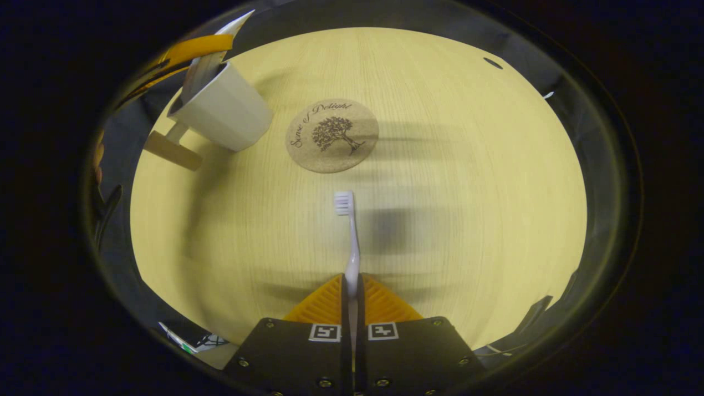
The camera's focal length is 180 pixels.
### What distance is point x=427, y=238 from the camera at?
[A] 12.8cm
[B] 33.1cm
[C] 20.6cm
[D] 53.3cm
[A] 12.8cm

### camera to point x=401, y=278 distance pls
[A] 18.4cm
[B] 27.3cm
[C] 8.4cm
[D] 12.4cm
[D] 12.4cm

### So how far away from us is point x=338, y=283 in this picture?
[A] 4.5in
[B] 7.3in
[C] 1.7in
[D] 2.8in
[A] 4.5in

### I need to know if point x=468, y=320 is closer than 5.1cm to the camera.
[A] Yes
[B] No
[B] No

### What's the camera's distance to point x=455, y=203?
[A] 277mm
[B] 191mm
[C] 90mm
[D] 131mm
[D] 131mm

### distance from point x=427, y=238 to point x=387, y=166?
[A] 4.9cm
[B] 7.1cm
[B] 7.1cm

